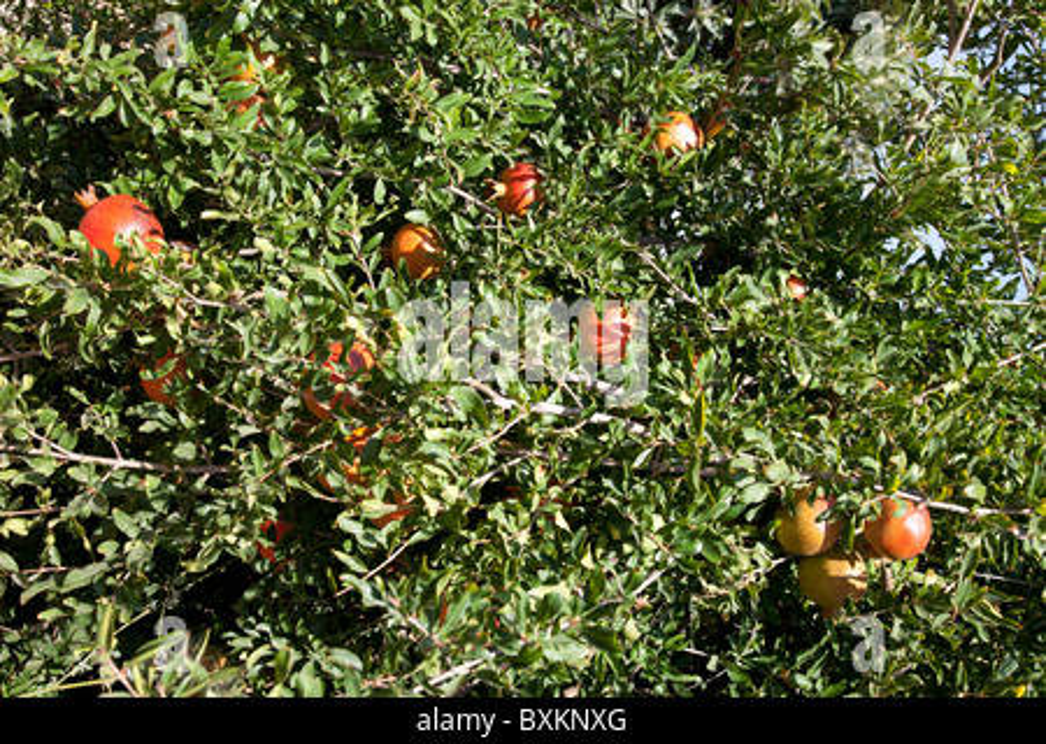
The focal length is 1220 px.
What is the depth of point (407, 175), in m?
1.329
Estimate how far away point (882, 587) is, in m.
1.305
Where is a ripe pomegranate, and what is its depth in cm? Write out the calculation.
Position in the image: (117, 222)
Endpoints: (77, 201), (161, 238)
Size in the image = √((161 - 77)² + (238 - 201)²) = 92 px
Physical size ≈ 9.5 cm
Depth = focal length · physical size / size in the image = 1220 · 9.5 / 92 = 126.0 cm
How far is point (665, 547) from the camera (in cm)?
115.3
